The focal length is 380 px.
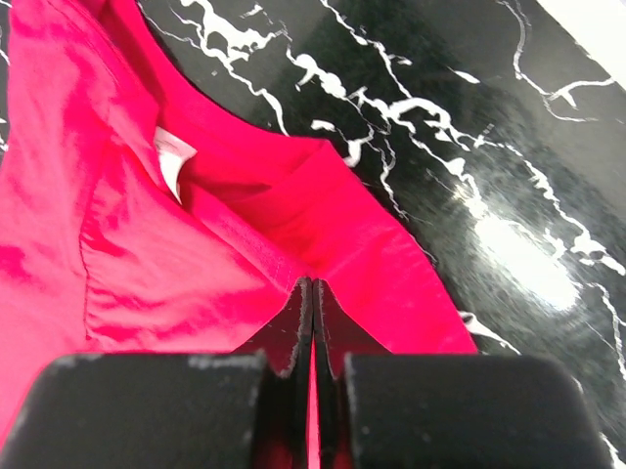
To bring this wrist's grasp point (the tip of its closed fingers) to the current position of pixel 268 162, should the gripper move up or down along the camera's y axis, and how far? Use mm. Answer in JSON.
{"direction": "up", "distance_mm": 60}

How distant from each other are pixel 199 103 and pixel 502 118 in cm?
15.1

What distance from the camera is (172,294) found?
245 millimetres

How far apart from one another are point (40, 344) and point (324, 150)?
10.53 inches

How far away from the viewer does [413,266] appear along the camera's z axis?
200 mm

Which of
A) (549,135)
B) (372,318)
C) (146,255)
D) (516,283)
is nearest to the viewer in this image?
(549,135)

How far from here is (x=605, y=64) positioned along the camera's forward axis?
15.4 centimetres

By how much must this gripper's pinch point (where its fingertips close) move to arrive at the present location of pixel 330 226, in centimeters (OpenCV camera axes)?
(0.9, -2.6, 5.4)

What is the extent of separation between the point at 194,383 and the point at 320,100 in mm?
176

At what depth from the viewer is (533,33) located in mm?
157

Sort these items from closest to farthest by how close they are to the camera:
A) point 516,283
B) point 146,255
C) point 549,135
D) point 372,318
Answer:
point 549,135
point 516,283
point 372,318
point 146,255

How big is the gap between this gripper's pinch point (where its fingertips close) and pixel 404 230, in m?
0.068

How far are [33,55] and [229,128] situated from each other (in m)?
0.115

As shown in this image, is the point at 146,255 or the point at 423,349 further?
the point at 146,255

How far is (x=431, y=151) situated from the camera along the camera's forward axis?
182 mm

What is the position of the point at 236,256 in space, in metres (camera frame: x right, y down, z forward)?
(-0.046, 0.010, 0.218)

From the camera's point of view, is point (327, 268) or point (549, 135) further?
point (327, 268)

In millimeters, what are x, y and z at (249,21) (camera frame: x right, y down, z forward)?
(-33, -106, 185)

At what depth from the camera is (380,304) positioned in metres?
0.211

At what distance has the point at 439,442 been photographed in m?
0.030

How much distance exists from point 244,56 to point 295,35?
0.029 metres

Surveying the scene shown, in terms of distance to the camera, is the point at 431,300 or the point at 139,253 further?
the point at 139,253

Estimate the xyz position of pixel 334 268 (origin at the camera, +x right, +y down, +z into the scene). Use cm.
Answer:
(0.9, 1.6, 21.0)

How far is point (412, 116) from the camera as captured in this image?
18.0 cm

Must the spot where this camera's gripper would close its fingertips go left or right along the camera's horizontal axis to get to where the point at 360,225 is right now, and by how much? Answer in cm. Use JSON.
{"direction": "right", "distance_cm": 2.4}

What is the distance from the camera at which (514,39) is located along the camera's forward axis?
160mm

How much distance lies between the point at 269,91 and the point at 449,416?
189 millimetres
